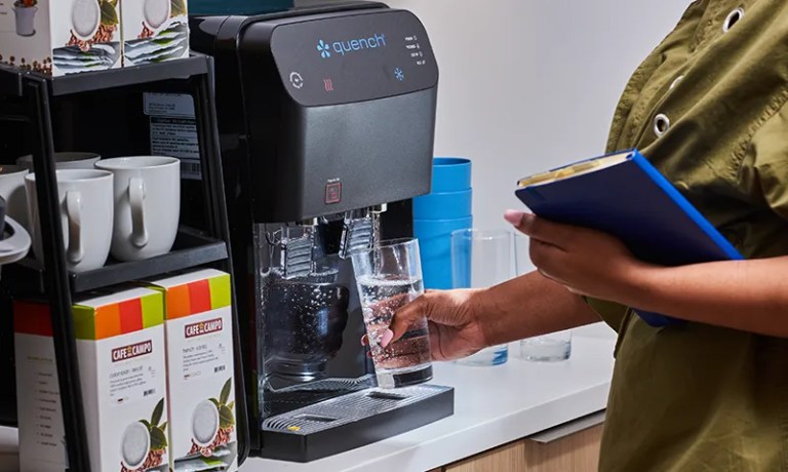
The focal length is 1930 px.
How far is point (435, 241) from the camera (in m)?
2.466
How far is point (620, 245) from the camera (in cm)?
171.6
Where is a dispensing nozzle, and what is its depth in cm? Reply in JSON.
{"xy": [298, 249], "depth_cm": 213.5}
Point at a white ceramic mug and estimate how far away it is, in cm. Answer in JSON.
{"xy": [145, 205], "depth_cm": 183.8}
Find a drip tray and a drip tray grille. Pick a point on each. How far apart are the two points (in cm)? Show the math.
Drip tray: at (352, 422), depth ≈ 205.3 cm
Drip tray grille: at (348, 409), depth ≈ 210.1 cm
Difference in the image plane ≈ 1.0 cm
Depth difference = 210.1 - 205.3 = 4.8 cm
Straight-line distance = √(difference in the image plane² + depth difference²) = √(1.0² + 4.8²) = 4.9 cm
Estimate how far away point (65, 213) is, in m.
1.767
